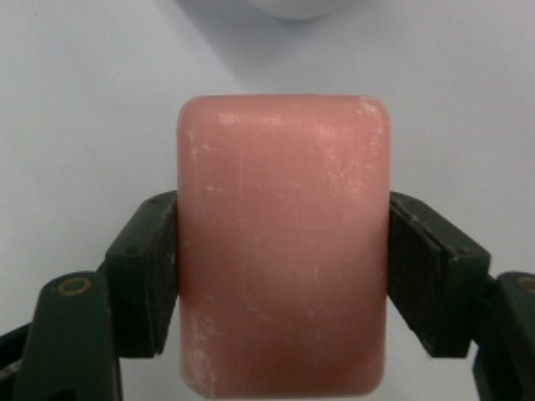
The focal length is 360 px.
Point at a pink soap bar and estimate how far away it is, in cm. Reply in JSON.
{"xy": [283, 154], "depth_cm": 7.0}
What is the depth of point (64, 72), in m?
0.17
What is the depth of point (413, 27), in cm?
16.6
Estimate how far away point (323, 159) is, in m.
0.07
